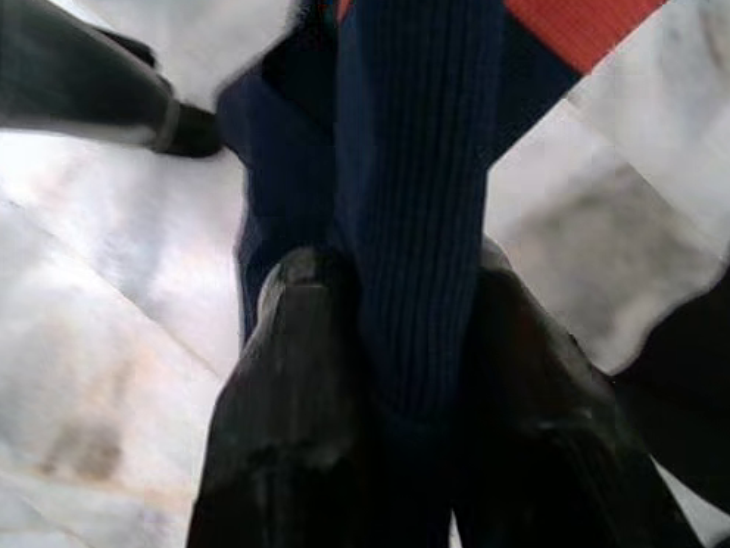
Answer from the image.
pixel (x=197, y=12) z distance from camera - 70.7 cm
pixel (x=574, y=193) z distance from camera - 83.8 cm
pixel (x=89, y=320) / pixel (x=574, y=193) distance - 68.8 cm
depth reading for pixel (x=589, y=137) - 83.0 cm
